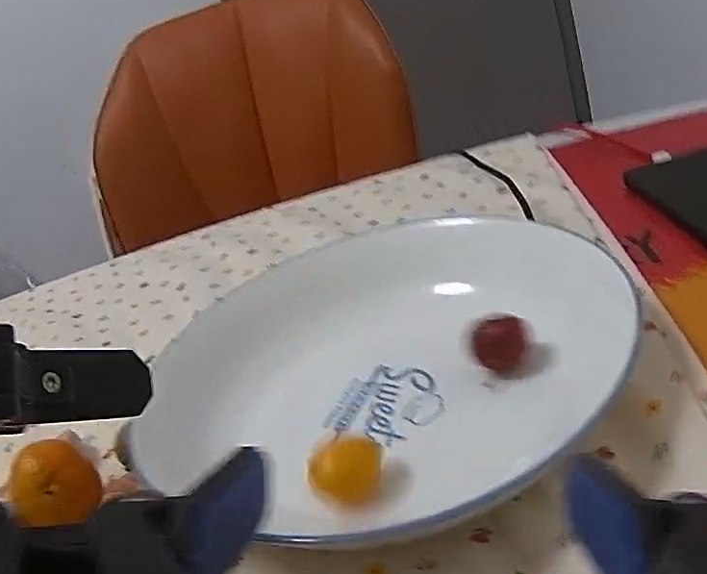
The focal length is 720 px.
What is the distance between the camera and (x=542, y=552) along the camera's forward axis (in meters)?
0.21

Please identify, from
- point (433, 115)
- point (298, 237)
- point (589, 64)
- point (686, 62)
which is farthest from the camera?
point (433, 115)

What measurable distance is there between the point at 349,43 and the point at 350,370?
28.07 inches

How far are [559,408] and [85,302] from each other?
1.316 feet

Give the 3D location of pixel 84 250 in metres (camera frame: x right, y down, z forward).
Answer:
(-0.811, -0.110, 2.054)

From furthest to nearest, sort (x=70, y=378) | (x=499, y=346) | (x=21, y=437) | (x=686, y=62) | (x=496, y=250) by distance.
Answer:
(x=686, y=62), (x=21, y=437), (x=496, y=250), (x=499, y=346), (x=70, y=378)

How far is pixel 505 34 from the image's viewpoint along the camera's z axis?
72.74 inches

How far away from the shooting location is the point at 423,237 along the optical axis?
0.36 m

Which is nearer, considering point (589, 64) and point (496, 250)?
point (496, 250)

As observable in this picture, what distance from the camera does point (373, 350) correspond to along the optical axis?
33.9 centimetres

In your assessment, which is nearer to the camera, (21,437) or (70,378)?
(70,378)

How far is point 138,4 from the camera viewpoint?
1.77 m

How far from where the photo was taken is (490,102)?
76.13 inches

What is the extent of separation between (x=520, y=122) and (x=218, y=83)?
1.16 m

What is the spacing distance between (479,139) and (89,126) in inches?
43.51

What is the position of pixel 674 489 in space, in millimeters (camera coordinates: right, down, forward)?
(104, 67, 212)

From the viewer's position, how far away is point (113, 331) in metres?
0.47

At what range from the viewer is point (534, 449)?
0.24 metres

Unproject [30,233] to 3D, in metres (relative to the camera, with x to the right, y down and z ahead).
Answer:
(-0.982, -0.162, 2.018)

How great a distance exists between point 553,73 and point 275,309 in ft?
5.78

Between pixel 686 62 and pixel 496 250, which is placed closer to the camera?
pixel 496 250

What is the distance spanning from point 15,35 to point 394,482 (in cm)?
196.0

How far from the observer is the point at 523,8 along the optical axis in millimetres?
1815
